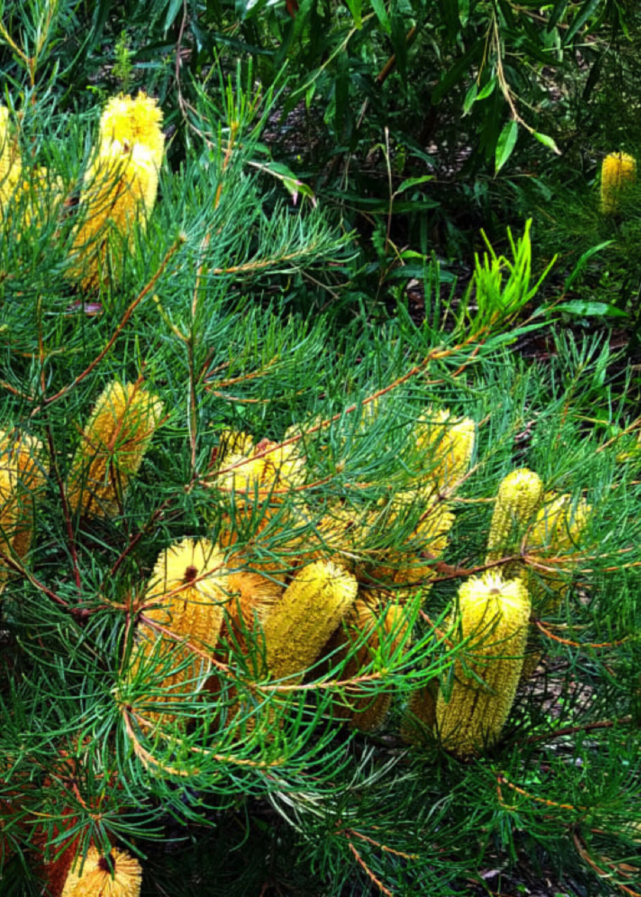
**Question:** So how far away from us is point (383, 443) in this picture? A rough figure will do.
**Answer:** 1.4m

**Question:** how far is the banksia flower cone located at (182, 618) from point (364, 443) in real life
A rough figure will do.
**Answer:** 0.2m

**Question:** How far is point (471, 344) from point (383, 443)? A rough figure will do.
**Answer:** 0.1m

